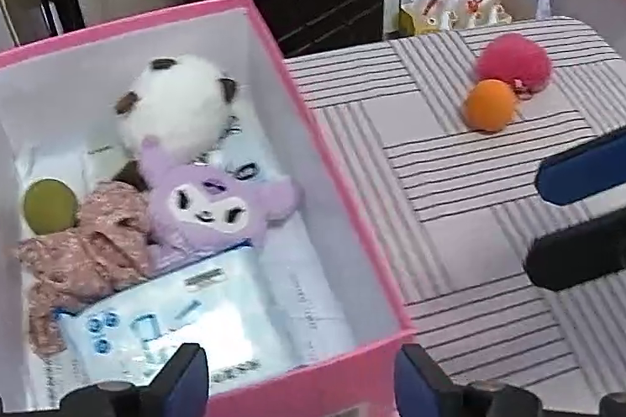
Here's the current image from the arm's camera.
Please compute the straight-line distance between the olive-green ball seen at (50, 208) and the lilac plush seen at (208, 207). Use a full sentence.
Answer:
Measured in 3D, the distance from the olive-green ball seen at (50, 208) to the lilac plush seen at (208, 207) is 4.6 inches.
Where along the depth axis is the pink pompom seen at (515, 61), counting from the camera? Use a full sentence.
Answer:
The camera sees the pink pompom seen at (515, 61) at a depth of 19.7 inches.
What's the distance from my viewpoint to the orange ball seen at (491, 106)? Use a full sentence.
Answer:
Looking through the camera, the orange ball seen at (491, 106) is about 18.5 inches away.
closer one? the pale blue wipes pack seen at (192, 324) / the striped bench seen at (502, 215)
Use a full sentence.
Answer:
Of the pale blue wipes pack seen at (192, 324) and the striped bench seen at (502, 215), the one in front from the camera's view is the pale blue wipes pack.
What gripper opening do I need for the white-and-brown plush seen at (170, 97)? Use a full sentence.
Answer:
Width-wise, the white-and-brown plush seen at (170, 97) comes in at 3.2 inches.
